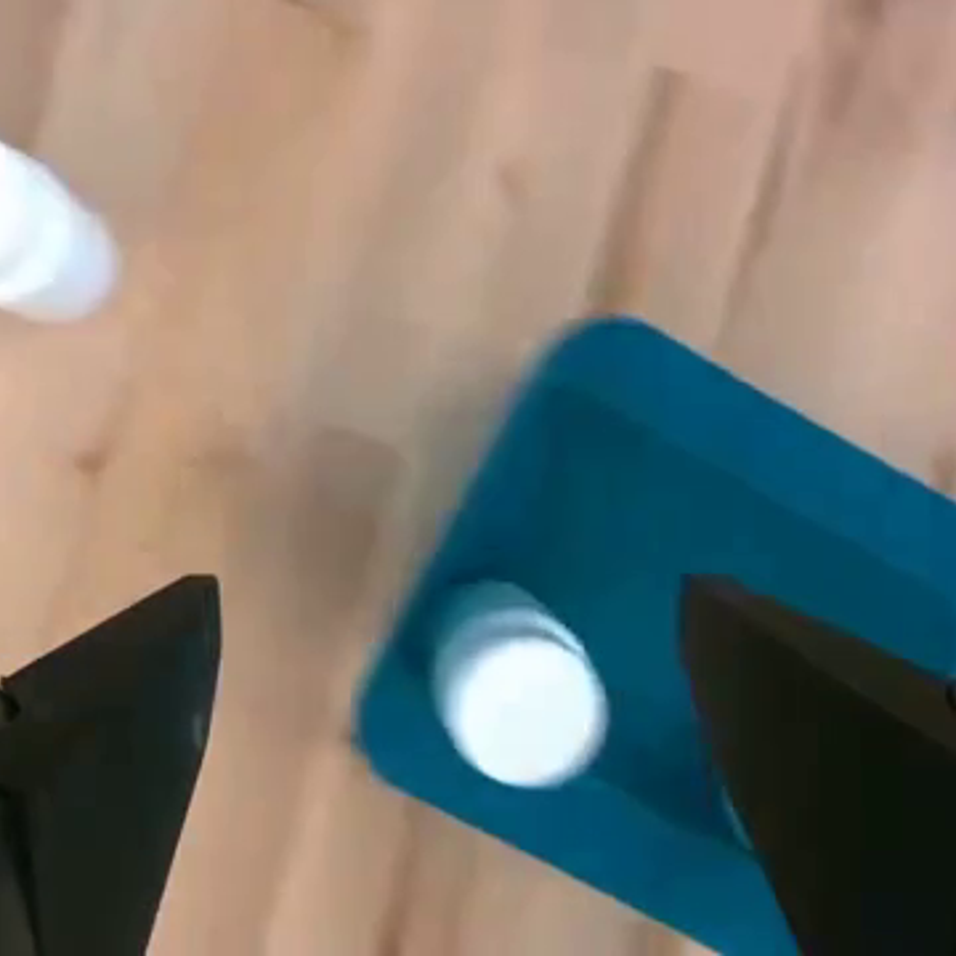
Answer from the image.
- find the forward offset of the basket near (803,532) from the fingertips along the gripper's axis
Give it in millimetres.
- approximately 153 millimetres
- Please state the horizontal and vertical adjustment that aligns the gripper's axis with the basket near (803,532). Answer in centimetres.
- right: 12.1 centimetres; down: 5.8 centimetres
